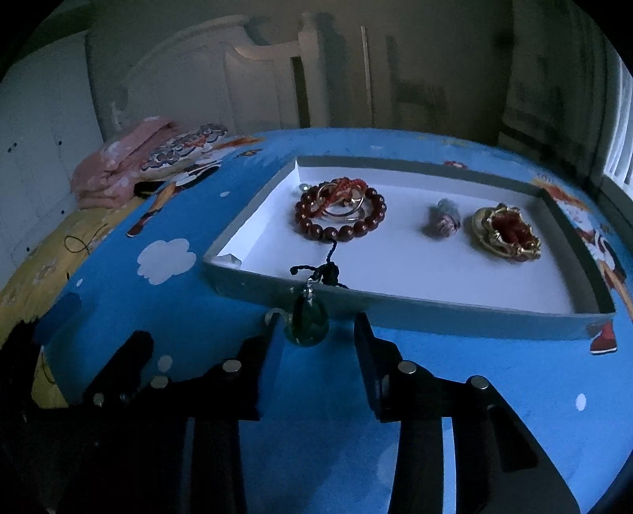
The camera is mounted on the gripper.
For the tray at [412, 280], the stationary target, which direction must the dark green pendant be moved horizontally in the image?
a. left b. right
Answer: b.
Does the dark green pendant measure over 3.4 cm across?
a. No b. Yes
Answer: a.
